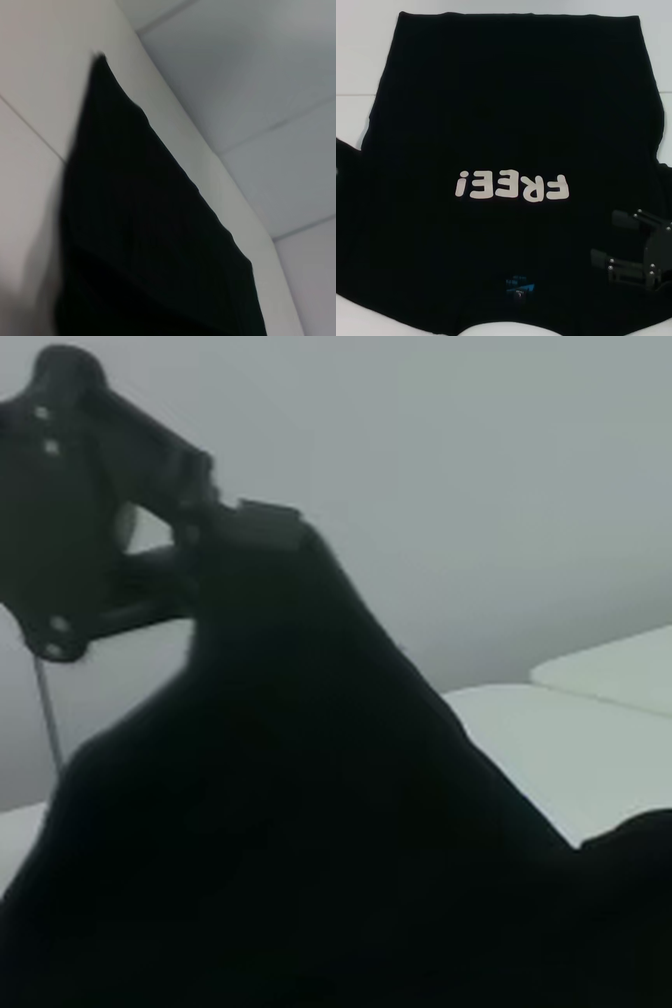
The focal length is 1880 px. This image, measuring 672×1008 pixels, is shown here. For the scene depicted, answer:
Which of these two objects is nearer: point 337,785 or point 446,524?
point 337,785

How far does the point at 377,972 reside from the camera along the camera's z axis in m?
0.539

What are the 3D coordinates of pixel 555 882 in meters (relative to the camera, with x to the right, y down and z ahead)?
(0.067, 0.065, 0.573)

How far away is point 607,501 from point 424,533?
4.14 inches

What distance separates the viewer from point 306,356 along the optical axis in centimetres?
88.9

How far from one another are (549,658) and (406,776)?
1.331 feet

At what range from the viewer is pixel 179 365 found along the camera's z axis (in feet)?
2.847

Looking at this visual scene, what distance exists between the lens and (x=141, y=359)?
0.860 meters

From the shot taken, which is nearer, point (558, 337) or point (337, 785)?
point (337, 785)

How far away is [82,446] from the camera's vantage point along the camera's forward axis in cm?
54.6

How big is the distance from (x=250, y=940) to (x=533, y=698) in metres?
0.333

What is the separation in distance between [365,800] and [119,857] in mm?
75

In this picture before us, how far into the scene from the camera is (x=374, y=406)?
0.907 m

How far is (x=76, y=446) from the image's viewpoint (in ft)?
1.789

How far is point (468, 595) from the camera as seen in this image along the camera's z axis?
94.5 centimetres

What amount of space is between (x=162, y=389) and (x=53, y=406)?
12.79 inches

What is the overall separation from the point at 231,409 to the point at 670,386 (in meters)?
0.238

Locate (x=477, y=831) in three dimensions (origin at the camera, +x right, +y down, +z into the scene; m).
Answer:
(0.043, 0.049, 0.577)

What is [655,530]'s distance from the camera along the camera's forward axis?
38.60 inches

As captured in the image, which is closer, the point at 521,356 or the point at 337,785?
the point at 337,785

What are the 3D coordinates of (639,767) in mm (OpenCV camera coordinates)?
(118, 37, 727)
